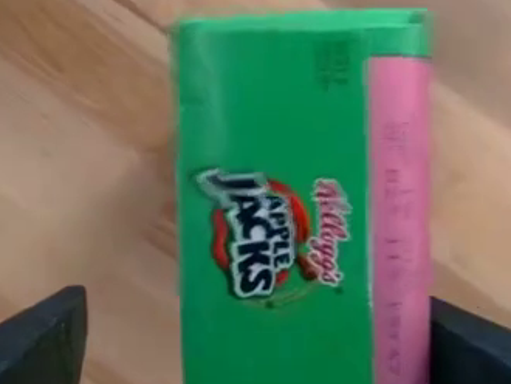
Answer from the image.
Straight-line range from the fingertips to the green cereal box seen at (305,132): 1.8 inches.
